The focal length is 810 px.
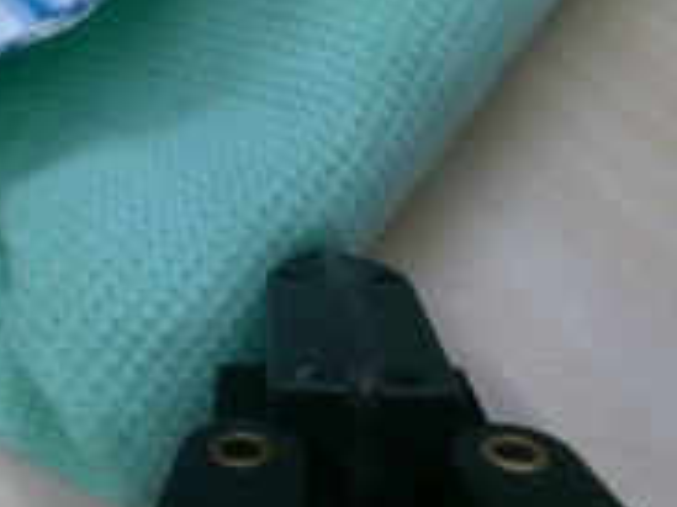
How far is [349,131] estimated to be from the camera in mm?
101

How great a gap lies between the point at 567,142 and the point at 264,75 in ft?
0.190

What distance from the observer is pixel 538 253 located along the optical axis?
13.2 cm

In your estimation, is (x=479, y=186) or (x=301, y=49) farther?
(x=479, y=186)

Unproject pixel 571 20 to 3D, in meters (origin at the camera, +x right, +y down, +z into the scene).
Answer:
(0.042, -0.043, 0.153)

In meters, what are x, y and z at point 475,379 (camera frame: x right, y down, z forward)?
(0.020, 0.019, 0.124)

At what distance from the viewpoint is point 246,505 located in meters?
0.063

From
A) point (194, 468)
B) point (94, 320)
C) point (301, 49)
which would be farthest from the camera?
point (301, 49)

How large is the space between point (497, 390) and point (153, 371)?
5.5 centimetres

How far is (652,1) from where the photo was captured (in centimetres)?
15.4

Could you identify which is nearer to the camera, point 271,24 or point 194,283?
point 194,283

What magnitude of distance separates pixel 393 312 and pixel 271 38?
4.8 cm

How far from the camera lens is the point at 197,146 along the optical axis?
0.345 feet

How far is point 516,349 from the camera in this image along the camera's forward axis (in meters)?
0.125

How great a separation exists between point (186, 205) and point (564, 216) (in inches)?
2.62

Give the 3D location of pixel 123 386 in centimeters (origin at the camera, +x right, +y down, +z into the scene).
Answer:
(-2.5, 1.5, 9.0)

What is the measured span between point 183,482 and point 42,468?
0.058 metres

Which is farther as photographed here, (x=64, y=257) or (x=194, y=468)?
(x=64, y=257)

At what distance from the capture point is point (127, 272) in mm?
93

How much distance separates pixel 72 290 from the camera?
93 millimetres

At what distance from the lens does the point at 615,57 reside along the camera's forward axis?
14.9cm

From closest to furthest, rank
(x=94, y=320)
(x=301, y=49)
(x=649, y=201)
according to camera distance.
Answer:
(x=94, y=320)
(x=301, y=49)
(x=649, y=201)
